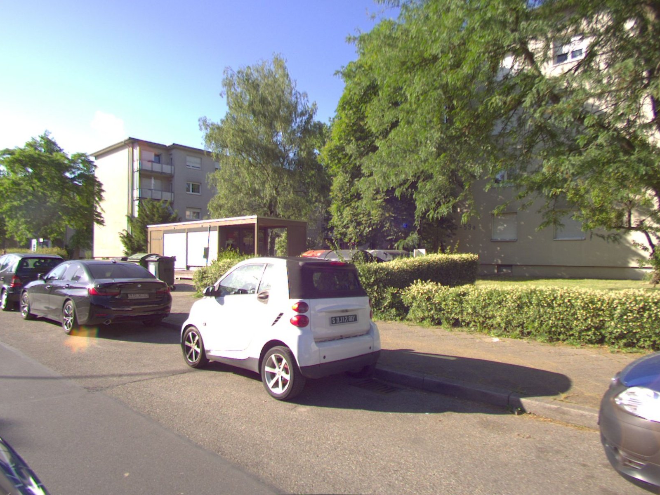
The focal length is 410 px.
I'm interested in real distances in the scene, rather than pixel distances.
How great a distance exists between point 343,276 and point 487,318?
3870mm

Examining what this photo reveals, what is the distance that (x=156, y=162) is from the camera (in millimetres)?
41914

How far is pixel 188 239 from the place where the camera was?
76.8 ft

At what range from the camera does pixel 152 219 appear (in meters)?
29.2

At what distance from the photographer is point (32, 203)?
33.8 meters

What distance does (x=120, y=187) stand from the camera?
134 ft

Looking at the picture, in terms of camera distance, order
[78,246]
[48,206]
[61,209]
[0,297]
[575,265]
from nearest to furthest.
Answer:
1. [0,297]
2. [575,265]
3. [61,209]
4. [48,206]
5. [78,246]

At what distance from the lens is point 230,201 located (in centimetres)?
2750

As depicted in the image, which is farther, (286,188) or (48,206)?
(48,206)

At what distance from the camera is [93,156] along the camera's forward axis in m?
44.3

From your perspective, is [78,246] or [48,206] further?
[78,246]

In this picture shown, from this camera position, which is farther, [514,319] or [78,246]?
[78,246]

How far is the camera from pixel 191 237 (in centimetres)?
2291

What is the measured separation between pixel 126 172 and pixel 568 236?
124 feet

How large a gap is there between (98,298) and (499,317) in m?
7.41

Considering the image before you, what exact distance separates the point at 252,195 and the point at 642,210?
22788 mm

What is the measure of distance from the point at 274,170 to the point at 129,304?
77.2 ft

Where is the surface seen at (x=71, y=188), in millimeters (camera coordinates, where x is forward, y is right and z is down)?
(34654, -21919, -4831)

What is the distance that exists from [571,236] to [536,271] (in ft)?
7.47

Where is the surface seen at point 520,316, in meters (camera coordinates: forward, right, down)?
(7.15, 3.30, 1.16)

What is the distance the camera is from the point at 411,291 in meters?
8.66

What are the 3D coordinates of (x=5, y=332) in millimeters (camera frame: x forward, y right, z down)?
(8210, -6503, 1648)

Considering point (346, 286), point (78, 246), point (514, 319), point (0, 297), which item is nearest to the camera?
point (346, 286)
